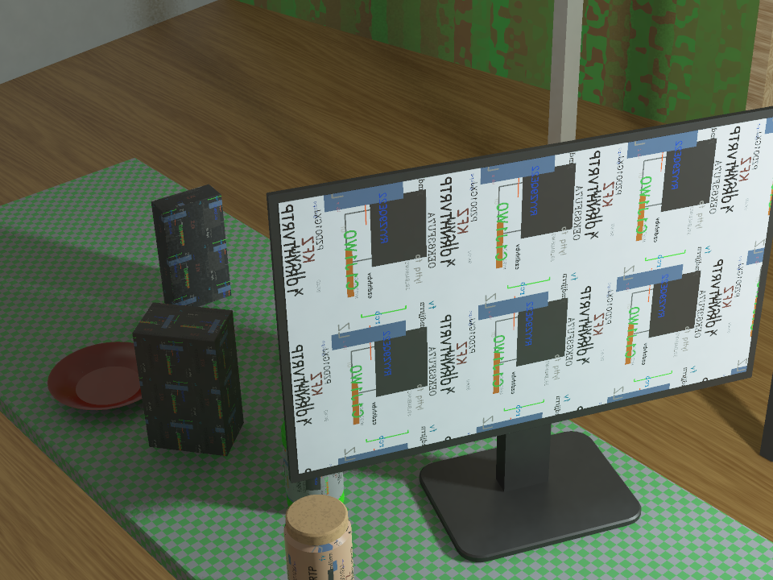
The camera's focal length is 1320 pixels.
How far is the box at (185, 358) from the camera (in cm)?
161.4
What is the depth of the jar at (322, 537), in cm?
128.1
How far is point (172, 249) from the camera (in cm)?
181.2
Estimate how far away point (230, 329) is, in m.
1.560
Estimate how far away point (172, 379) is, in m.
1.547
